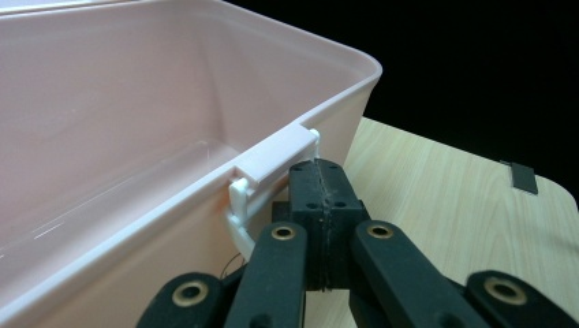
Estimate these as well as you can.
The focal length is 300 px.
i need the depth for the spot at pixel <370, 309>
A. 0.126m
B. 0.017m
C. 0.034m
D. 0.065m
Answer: D
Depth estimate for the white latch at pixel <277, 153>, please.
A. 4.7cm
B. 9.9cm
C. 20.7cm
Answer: B
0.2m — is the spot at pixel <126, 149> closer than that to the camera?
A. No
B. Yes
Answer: A
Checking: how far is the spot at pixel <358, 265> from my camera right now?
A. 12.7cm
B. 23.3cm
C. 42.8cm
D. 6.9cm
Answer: D
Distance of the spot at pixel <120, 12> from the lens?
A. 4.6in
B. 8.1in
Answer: B
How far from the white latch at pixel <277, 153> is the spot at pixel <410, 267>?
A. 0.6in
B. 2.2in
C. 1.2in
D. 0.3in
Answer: B
